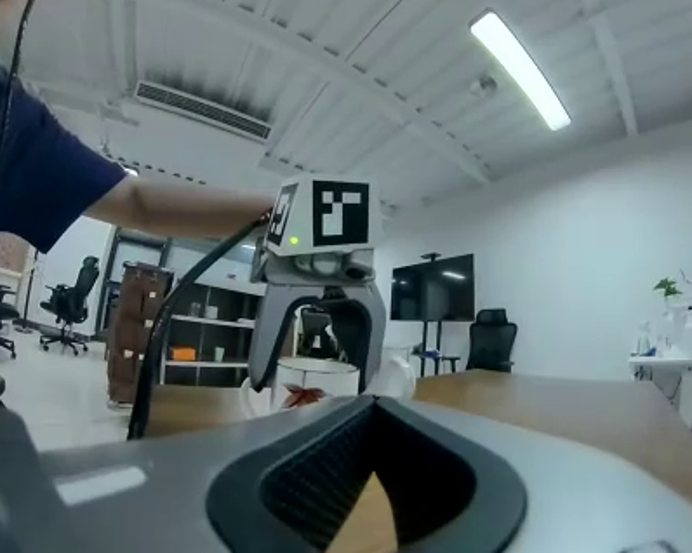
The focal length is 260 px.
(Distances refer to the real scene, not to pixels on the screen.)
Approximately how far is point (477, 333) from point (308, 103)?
2942mm

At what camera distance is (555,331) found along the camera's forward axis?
198.2 cm

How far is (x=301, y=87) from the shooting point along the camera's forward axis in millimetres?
2198

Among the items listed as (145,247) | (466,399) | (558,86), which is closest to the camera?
(466,399)

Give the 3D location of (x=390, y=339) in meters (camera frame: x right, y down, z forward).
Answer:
(0.658, 0.962, 3.843)

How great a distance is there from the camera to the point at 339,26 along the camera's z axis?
1536 mm

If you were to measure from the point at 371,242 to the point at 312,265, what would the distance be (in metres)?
0.054

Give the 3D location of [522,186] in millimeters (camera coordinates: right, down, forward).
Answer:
(2008, -1036, 2511)

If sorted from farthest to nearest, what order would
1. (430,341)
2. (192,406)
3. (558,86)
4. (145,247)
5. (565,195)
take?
(145,247) > (430,341) > (565,195) > (558,86) > (192,406)

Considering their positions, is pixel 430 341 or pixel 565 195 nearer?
pixel 565 195

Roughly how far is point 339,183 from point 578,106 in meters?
2.980

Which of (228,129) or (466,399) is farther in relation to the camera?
(228,129)

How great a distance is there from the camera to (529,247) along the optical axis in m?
2.355

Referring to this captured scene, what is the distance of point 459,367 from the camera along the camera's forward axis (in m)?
2.713

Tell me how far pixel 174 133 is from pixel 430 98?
2731 millimetres

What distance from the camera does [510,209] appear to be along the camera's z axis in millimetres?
2611

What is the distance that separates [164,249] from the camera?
433.3 centimetres

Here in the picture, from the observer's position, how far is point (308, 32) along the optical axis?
1.607m

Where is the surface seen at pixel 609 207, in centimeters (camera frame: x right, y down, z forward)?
(239.6, -63.1, 166.4)

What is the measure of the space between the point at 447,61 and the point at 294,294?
95.76 inches

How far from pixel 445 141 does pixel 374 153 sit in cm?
95.9

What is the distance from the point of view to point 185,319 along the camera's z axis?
1.723m

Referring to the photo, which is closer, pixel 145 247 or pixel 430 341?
pixel 430 341
